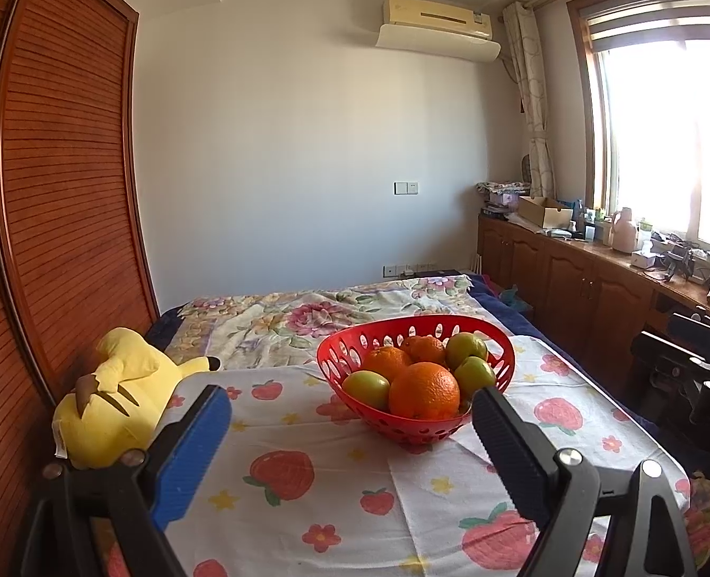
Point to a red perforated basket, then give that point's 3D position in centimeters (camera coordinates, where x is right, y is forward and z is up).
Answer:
[344,359], at (-1.4, 43.9, -9.7)

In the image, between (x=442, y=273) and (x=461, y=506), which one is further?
(x=442, y=273)

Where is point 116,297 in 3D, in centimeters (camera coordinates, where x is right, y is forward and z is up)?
(-82.1, 90.6, -2.5)

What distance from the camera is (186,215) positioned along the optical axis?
1.982 metres

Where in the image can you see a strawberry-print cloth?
(334, 499)

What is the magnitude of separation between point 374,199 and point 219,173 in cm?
106.8

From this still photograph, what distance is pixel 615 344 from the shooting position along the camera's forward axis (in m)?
1.144

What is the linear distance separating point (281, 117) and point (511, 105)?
5.743ft

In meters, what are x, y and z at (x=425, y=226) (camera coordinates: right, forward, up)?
(0.514, 2.315, 0.452)

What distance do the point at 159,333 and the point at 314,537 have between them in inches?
44.21

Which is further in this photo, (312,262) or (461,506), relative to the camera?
(312,262)

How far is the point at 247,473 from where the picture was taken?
31.7 cm

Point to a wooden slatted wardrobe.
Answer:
(37, 213)

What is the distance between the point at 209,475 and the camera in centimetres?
30.6

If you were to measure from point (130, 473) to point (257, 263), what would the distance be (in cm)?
223.9

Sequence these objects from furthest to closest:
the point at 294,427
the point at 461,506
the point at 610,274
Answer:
the point at 610,274, the point at 294,427, the point at 461,506

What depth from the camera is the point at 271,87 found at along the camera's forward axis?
178.5 cm

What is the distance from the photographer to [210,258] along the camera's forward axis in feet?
6.947

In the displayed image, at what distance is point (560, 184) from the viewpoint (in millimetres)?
1843

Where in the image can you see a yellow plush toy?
(111,399)

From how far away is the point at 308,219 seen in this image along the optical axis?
7.076 feet
